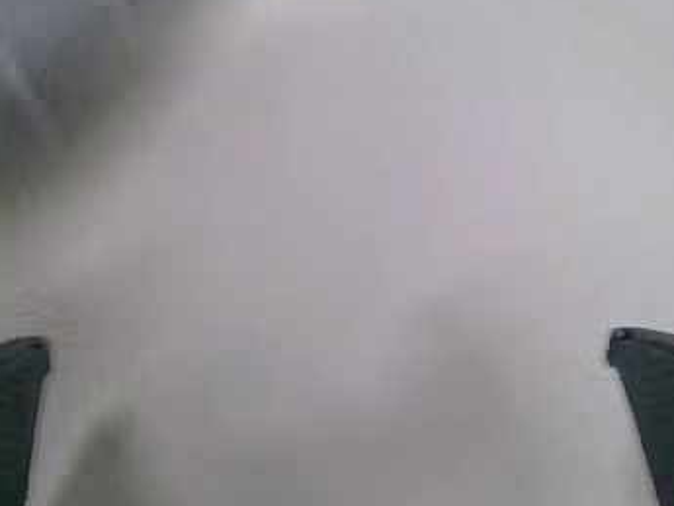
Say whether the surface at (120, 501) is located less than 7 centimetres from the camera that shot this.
no
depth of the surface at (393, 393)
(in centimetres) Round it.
12 centimetres
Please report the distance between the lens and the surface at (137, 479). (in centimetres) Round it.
10 centimetres
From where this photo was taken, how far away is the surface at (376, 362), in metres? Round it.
0.12 metres
